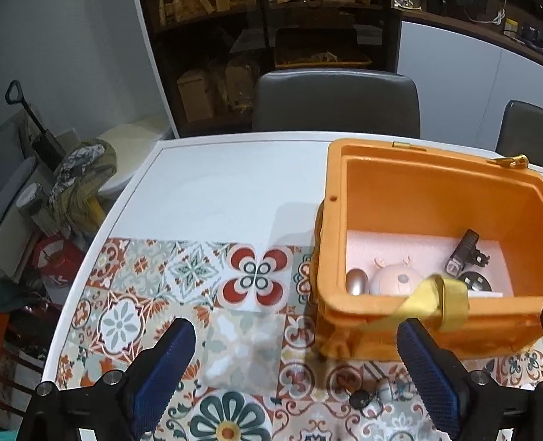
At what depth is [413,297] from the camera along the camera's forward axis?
15.3 cm

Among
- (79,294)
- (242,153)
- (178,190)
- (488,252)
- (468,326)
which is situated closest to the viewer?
(468,326)

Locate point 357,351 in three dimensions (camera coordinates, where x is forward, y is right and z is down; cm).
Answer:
(25.3, 8.8, 13.6)

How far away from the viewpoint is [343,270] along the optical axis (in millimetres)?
187

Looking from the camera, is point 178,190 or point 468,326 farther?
point 178,190

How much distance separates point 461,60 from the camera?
637 millimetres

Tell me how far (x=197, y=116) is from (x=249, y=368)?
1102 millimetres

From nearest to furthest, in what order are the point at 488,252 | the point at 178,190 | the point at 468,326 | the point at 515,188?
the point at 468,326 < the point at 515,188 < the point at 488,252 < the point at 178,190

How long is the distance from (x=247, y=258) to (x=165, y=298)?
12.8 cm

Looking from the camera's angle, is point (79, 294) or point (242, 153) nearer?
point (79, 294)

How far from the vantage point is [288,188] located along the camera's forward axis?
456 millimetres

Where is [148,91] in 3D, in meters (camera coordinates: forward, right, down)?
(1.288, -0.684, -0.717)

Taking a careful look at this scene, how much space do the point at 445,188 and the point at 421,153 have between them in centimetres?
5.8

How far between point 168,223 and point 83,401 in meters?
0.406

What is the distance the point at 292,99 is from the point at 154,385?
595 mm

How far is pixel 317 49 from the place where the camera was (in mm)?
987

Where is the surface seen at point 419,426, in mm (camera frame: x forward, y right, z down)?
(198, 153, 215)

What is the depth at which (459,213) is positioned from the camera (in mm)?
297

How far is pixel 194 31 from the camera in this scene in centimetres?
99.7

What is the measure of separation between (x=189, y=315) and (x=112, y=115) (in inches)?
61.64

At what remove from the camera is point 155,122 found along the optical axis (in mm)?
1316

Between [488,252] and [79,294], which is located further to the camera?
[79,294]

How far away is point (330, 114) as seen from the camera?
57.2 centimetres
